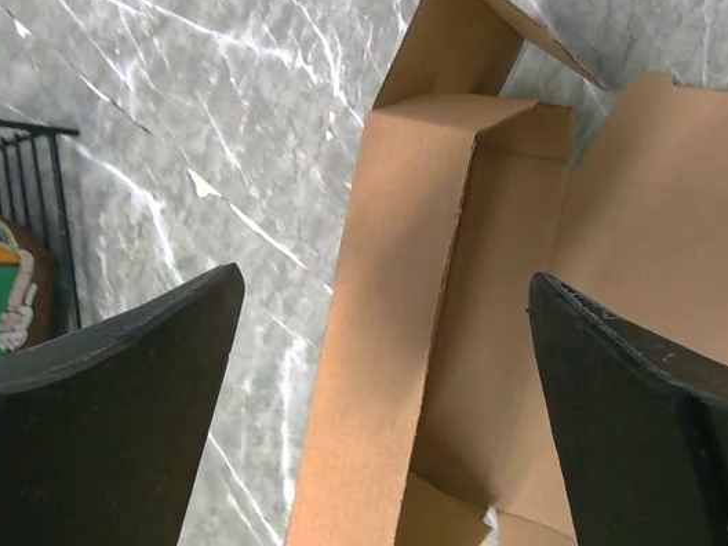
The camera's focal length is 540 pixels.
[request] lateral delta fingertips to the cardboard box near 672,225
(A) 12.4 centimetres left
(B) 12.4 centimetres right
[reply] B
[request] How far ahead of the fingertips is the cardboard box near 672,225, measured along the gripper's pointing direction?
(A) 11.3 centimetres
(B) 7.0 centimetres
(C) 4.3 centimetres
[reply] B
